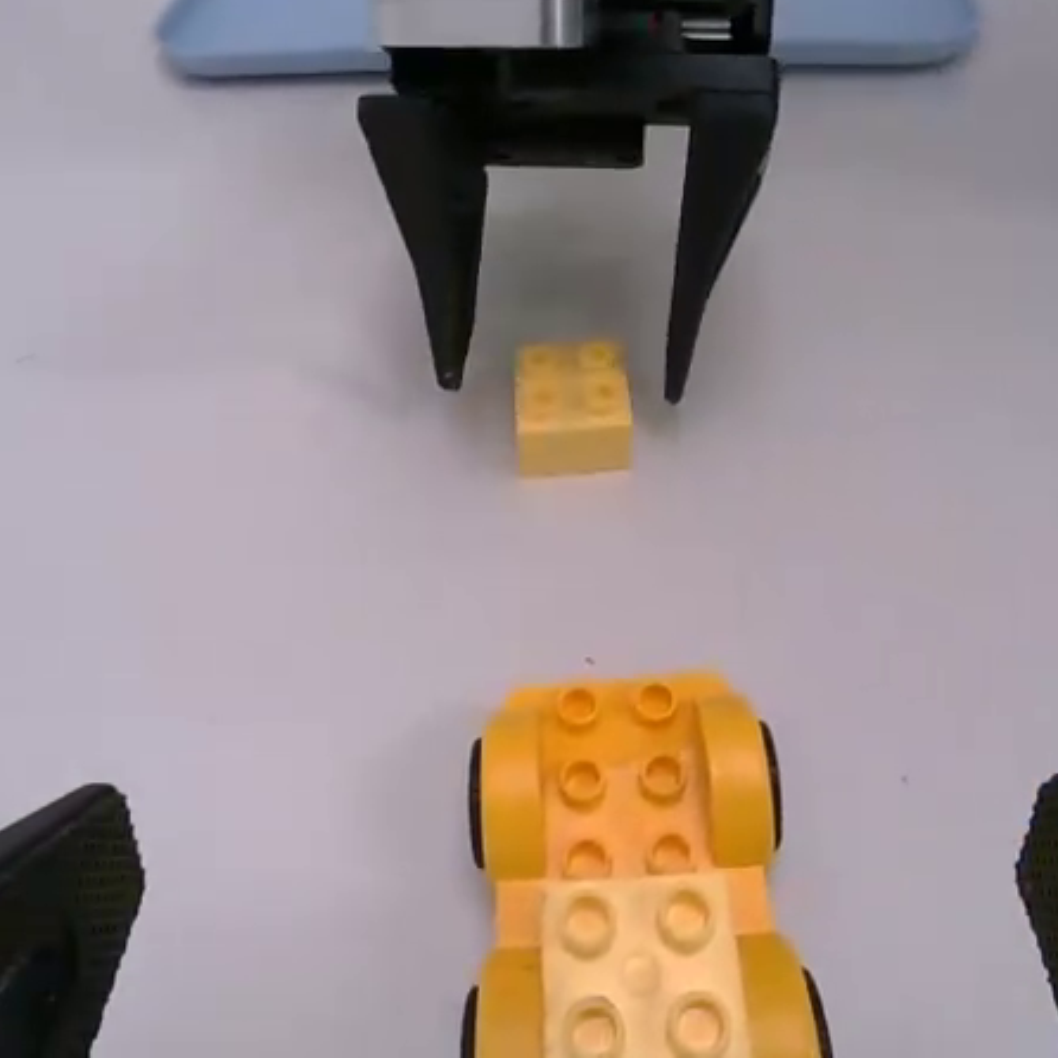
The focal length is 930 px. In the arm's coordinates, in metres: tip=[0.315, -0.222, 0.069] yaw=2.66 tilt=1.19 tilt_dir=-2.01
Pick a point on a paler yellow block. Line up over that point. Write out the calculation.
Paler yellow block: pixel (641, 969)
Going straight down, the gripper lands at: (626, 1002)
Gap right in the picture ≈ 0.002 m
Gap up in the picture ≈ 0.005 m
Picture right, in the arm's axes = (cos(yaw), sin(yaw)) = (cos(2.66), sin(2.66)) = (-0.886, 0.463)
Picture up, in the arm's axes = (-sin(yaw), cos(yaw)) = (-0.463, -0.886)
Move = gap right × picture right + gap up × picture up = 0.002 × (-0.886, 0.463) + 0.005 × (-0.463, -0.886) = (-0.004, -0.004) m
Target = tip + move = (0.315, -0.222) + (-0.004, -0.004) = (0.311, -0.226) m
Length of the move = √((-0.004)² + (-0.004)²) = 0.006 m
Lined up before moving (within 0.02 m)? 0.006 < 0.02, so yes
